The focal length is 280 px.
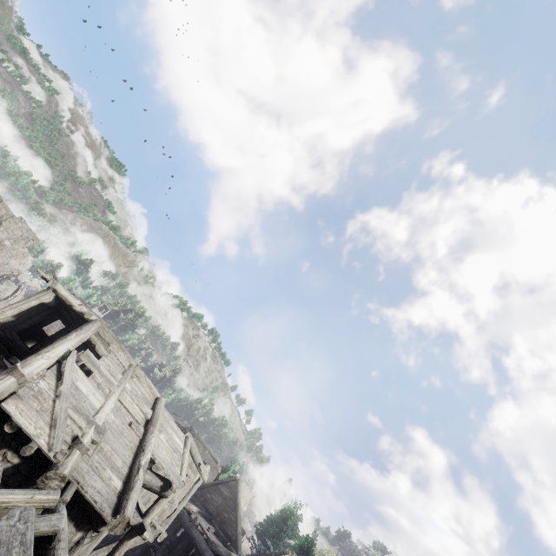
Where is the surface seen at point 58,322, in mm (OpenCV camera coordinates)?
(-28160, 5743, 35688)

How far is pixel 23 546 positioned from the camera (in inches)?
130

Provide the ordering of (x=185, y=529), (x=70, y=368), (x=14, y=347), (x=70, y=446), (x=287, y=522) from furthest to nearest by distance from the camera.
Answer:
(x=287, y=522) → (x=185, y=529) → (x=14, y=347) → (x=70, y=368) → (x=70, y=446)

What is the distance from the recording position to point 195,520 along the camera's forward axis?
58.4ft

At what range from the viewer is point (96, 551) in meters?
11.2

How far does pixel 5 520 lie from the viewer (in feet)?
11.6

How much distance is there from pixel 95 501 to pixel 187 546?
17.0m

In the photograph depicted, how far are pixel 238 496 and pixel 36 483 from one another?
18.0m

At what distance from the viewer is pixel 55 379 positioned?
832 centimetres

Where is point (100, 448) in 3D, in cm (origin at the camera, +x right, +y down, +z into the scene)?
(-537, 516, 841)

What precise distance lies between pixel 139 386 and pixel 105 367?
2084mm

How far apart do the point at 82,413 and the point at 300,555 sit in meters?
37.2

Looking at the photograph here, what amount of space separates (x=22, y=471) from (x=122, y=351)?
5998 millimetres

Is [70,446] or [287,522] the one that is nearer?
[70,446]

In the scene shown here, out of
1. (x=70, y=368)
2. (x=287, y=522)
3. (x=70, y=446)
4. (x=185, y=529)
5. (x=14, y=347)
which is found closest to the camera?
(x=70, y=446)

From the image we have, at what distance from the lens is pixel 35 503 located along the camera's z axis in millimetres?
4246

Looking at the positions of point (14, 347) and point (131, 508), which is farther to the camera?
point (14, 347)

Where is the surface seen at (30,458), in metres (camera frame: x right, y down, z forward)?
(-6.23, 4.54, 7.01)

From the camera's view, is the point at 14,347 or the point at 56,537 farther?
the point at 14,347

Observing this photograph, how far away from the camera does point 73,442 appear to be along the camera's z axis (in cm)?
754

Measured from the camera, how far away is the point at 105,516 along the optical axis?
7.27 m

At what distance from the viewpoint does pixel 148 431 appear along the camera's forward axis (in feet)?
35.4

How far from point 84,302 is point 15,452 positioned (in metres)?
36.6
